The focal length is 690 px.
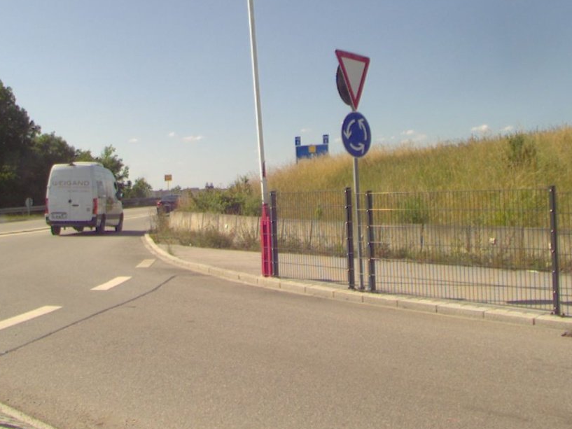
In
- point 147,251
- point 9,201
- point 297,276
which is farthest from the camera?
point 9,201

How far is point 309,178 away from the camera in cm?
2429

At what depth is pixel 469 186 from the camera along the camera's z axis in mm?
19332

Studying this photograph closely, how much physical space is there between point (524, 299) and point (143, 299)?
16.0 feet

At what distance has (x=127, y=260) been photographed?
1400cm

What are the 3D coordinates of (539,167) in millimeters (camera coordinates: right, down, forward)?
(6672, -1232, 19050)

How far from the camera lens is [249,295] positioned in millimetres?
9341

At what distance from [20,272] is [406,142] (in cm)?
1682

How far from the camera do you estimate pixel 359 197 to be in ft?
69.5

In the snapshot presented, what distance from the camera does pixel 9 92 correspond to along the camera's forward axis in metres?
64.6

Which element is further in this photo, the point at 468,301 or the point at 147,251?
the point at 147,251

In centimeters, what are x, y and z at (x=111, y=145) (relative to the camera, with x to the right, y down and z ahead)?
(-1856, -699, 7116)

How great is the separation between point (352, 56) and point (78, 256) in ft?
28.7

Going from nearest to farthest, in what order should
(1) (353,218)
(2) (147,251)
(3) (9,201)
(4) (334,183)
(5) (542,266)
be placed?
(5) (542,266)
(2) (147,251)
(1) (353,218)
(4) (334,183)
(3) (9,201)

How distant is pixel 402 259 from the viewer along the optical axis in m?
14.1

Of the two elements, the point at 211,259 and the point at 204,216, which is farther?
the point at 204,216

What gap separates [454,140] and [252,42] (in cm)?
1911

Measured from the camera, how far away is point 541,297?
9395mm

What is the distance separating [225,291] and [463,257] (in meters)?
5.68

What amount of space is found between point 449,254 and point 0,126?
5768 cm

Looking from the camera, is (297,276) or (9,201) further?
(9,201)

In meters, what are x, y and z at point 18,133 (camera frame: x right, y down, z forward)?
(-26.15, -7.59, 64.57)

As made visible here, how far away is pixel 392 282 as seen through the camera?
35.2 feet
